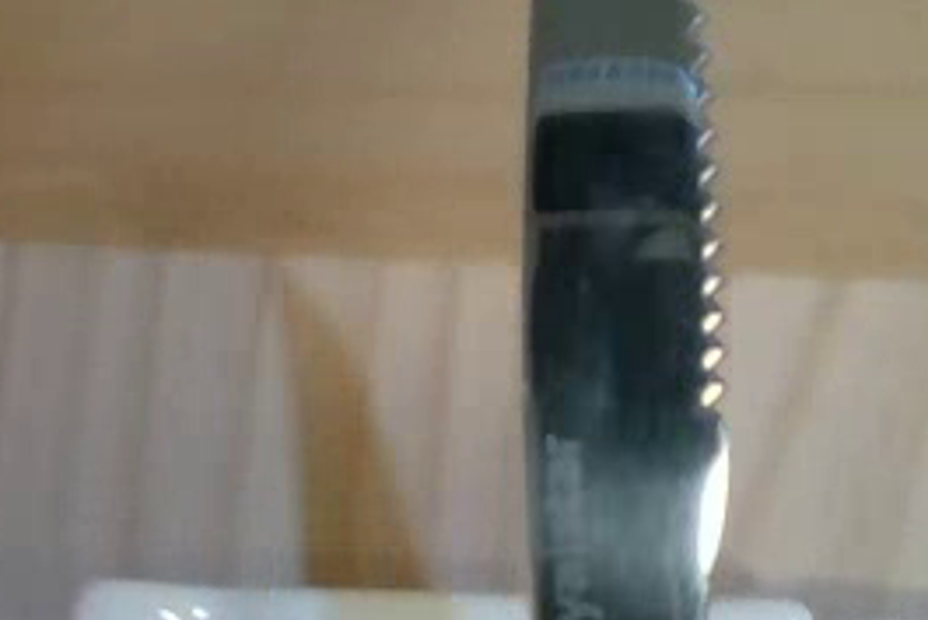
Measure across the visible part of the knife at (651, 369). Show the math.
Actual span ≈ 1.4 cm
Opposite edges: (528, 374), (720, 367)
Apparent span = √((720 - 528)² + (374 - 367)²) = 192 px
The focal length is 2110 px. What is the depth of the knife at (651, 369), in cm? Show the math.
Depth = focal length · actual span / apparent span = 2110 · 1.4 / 192 = 15.4 cm
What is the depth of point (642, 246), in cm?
15.3
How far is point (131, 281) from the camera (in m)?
0.33
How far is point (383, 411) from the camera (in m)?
0.32
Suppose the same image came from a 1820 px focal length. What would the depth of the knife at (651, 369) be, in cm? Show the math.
Depth = focal length · actual span / apparent span = 1820 · 1.4 / 192 = 13.3 cm
